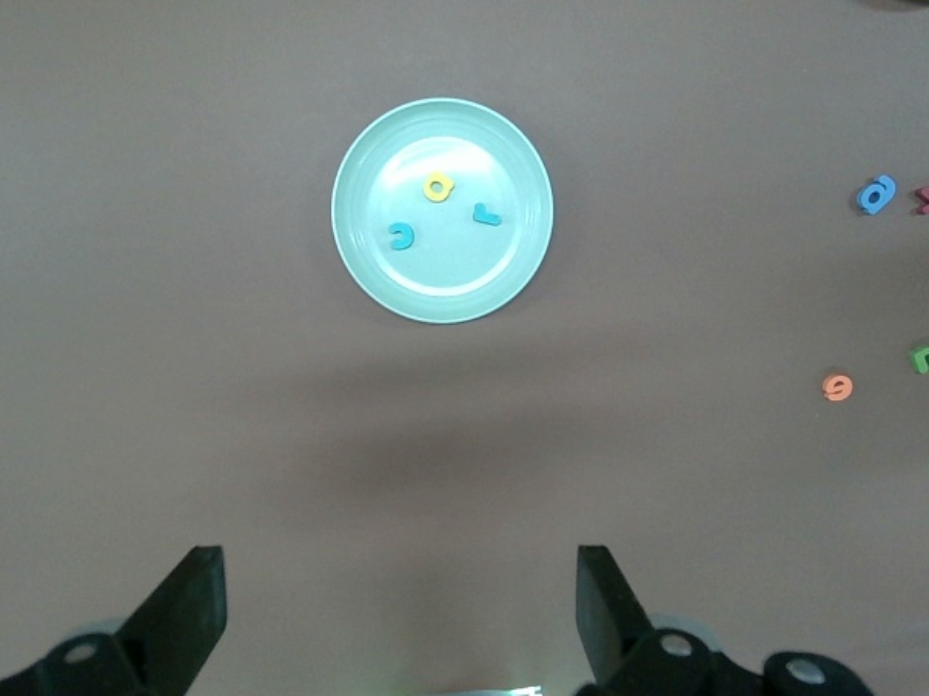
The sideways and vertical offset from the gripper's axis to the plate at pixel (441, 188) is 10 mm to the right and 160 mm up.
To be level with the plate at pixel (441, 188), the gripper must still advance 396 mm.
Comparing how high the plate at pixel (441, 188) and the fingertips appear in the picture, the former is higher.
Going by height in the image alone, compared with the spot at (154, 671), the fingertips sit higher.
